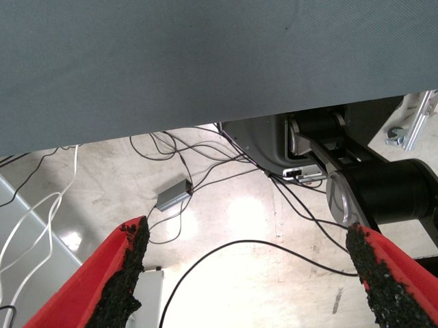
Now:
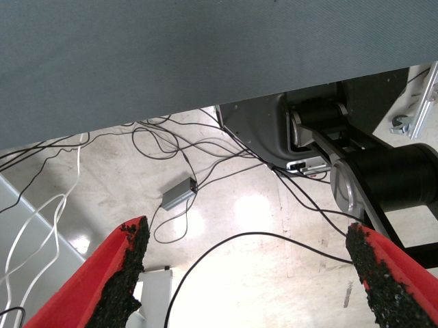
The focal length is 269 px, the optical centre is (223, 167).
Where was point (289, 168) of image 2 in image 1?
[285, 175]
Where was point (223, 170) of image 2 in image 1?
[219, 173]
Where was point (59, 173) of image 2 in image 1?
[55, 169]
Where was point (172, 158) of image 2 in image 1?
[168, 160]
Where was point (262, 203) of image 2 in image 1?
[256, 208]
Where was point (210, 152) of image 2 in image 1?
[207, 155]
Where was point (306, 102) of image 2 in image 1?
[305, 111]
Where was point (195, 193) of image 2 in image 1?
[190, 195]
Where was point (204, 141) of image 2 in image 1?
[201, 144]
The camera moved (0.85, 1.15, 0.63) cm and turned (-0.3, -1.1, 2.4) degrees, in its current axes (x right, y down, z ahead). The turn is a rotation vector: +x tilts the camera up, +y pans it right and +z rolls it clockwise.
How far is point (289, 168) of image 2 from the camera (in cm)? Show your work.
Match in image 1: (285, 175)
Lens distortion: small
Without the rotation = (285, 175) rotated by (0.3, 1.1, -2.4) degrees = (291, 171)
Disparity in y = 171 − 168 = 3 px, too small to triangulate
Depth ≈ 107.2 cm
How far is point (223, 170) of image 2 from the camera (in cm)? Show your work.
Match in image 1: (219, 173)
Lens distortion: small
Without the rotation = (219, 173) rotated by (0.3, 1.1, -2.4) degrees = (224, 172)
Disparity in y = 172 − 170 = 2 px, too small to triangulate
Depth ≈ 154.4 cm
